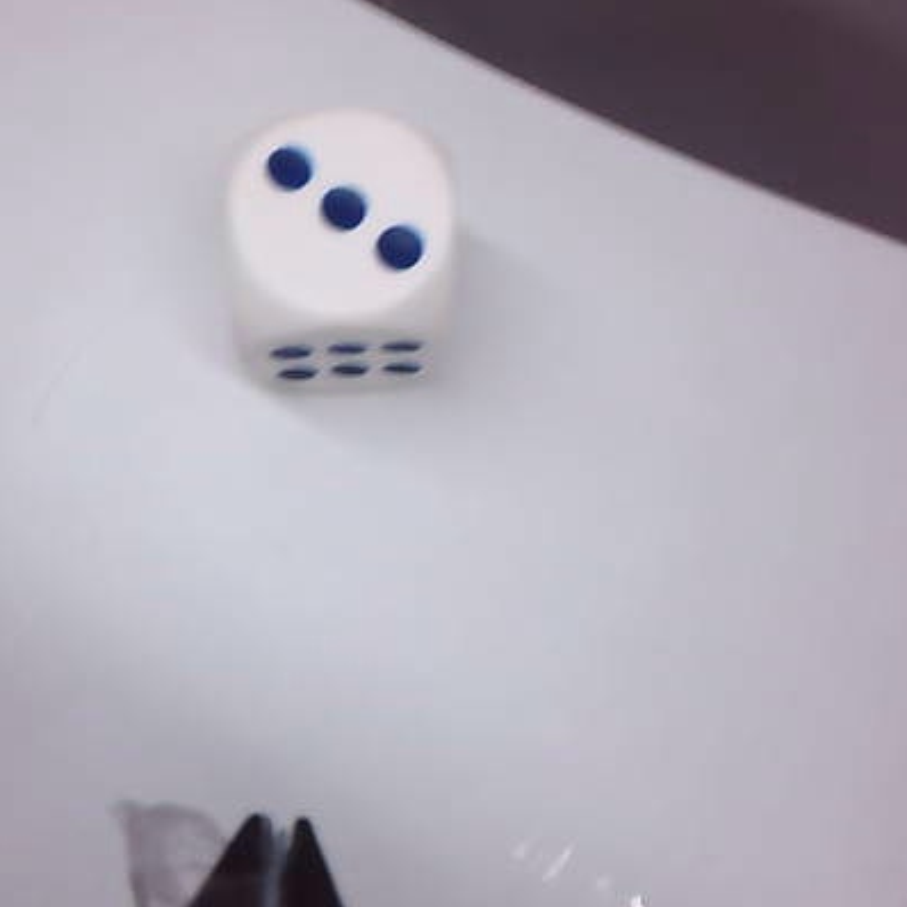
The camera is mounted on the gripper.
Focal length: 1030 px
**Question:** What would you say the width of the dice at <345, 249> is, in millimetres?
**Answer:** 79 mm

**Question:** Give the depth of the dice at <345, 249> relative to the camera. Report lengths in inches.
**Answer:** 14.2 in

